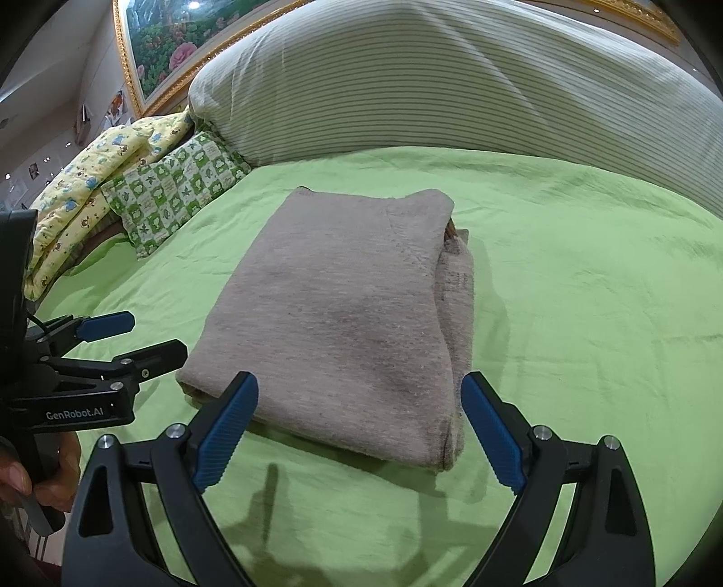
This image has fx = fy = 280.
Tell me which of the surface at (409, 486) and the surface at (235, 397) is more distant from the lens.
The surface at (409, 486).
depth from camera for the surface at (156, 222)
0.471 metres.
Which lies at a shorter distance from the camera: the surface at (324, 494) or the surface at (534, 272)?
The surface at (324, 494).
Say which is more distant from the camera: the surface at (418, 279) or the surface at (393, 412).
The surface at (418, 279).
